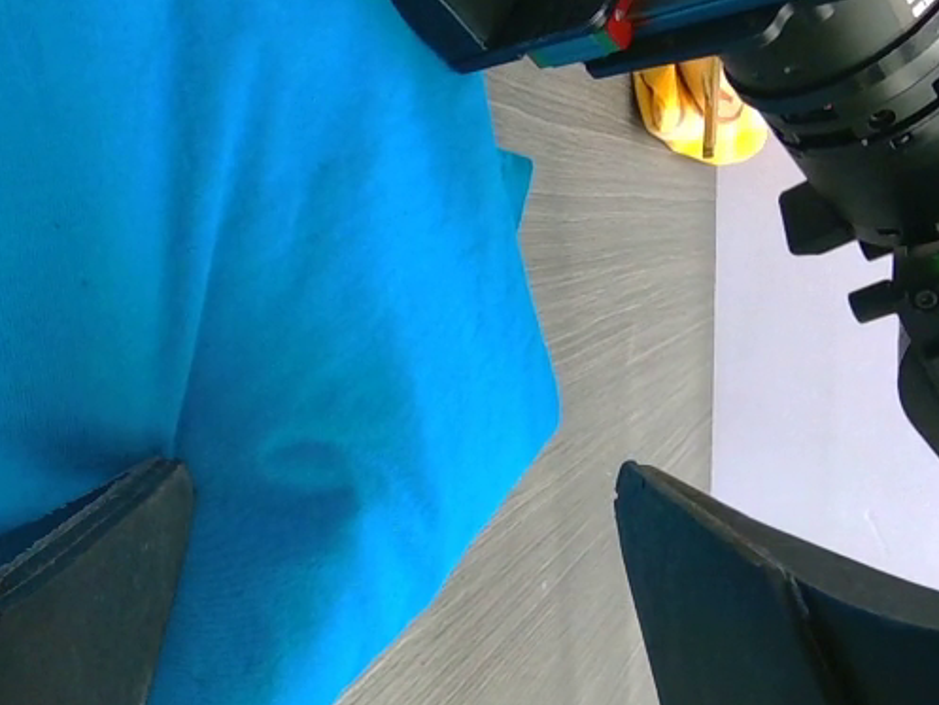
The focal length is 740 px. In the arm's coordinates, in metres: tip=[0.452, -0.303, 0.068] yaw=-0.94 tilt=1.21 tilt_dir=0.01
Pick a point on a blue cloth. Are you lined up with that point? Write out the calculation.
Blue cloth: pixel (191, 212)
Where the gripper would land if it went straight down: (313, 469)
Error right in the picture ≈ -0.030 m
Error up in the picture ≈ 0.050 m
Picture right, in the arm's axes = (cos(yaw), sin(yaw)) = (cos(-0.94), sin(-0.94)) = (0.590, -0.808)
Picture up, in the arm's axes = (-sin(yaw), cos(yaw)) = (0.808, 0.590)
Move = error right × picture right + error up × picture up = -0.030 × (0.590, -0.808) + 0.050 × (0.808, 0.590) = (0.023, 0.054) m
New position = tip + move = (0.452, -0.303) + (0.023, 0.054) = (0.475, -0.249) m
Length of the move = √(0.023² + 0.054²) = 0.059 m
Lined up (within 0.02 m)? 0.059 ≥ 0.02, so no
